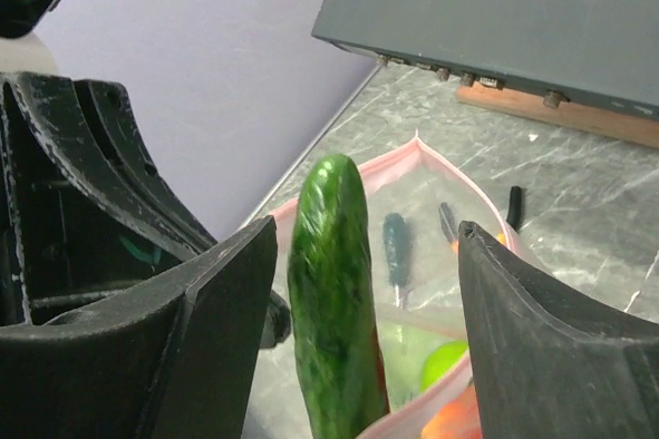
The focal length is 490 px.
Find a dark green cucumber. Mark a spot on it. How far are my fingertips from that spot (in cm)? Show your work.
Where the fingertips would meet: pixel (364, 230), depth: about 14.9 cm
Dark green cucumber: pixel (340, 366), depth: about 14.8 cm
Forward = object depth - fingertip depth = 14.8 - 14.9 = -0.1 cm
Right of the fingertips: about -0.7 cm
Down from the fingertips: about 4.2 cm
Total distance = sqrt(forward^2 + right^2 + down^2) = sqrt((-0.1)^2 + (-0.7)^2 + 4.2^2) = 4.3 cm
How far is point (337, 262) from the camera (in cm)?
14.4
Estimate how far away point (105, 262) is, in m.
0.166
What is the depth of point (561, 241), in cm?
47.1
